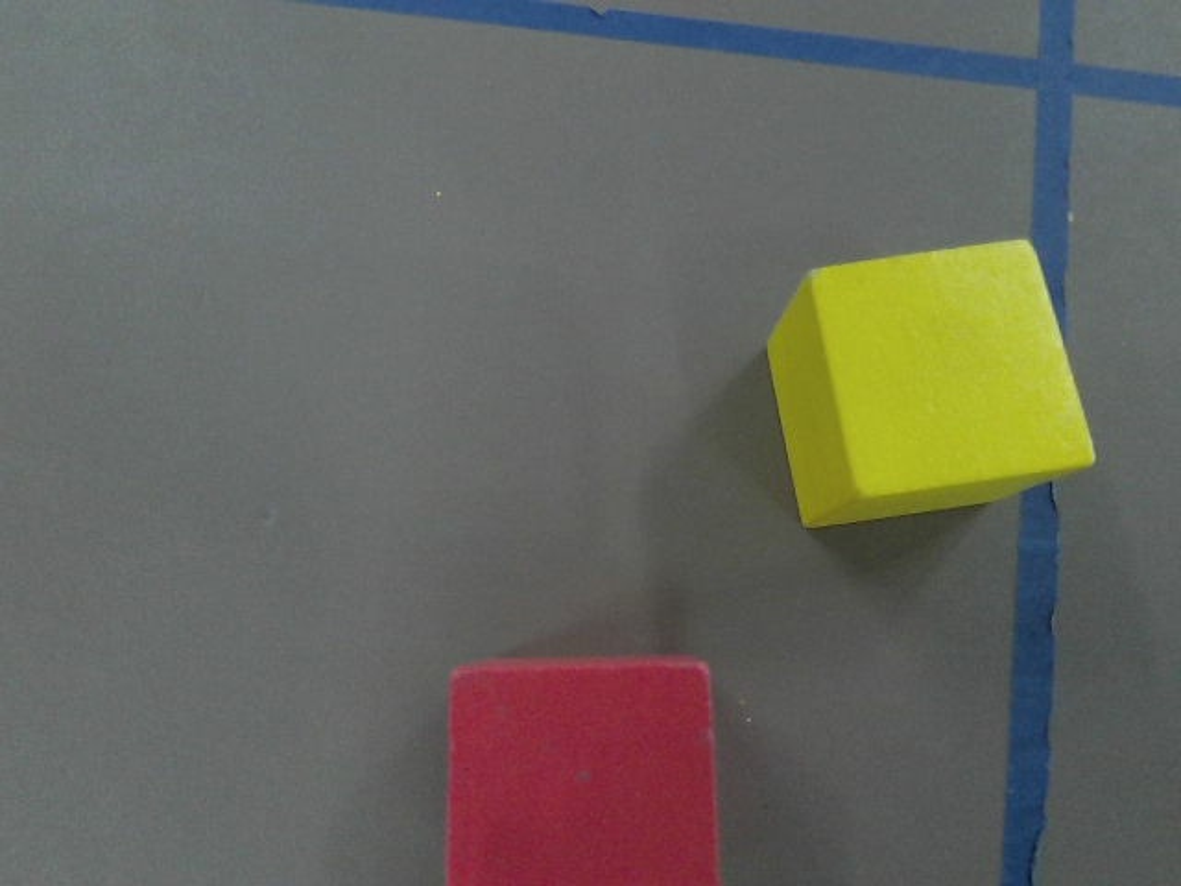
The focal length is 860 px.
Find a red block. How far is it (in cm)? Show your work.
Pixel: (580, 765)
Edges: (449, 771), (715, 771)
Size in the image = 715 - 449 = 266 px
Real size ~ 5.1 cm
Distance = focal length * real size / size in the image = 860 * 5.1 / 266 = 16.5 cm
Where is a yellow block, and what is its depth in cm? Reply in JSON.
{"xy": [930, 379], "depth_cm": 17.8}
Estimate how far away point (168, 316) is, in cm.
23.3
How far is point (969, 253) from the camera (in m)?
0.183
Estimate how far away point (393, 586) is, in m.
0.217
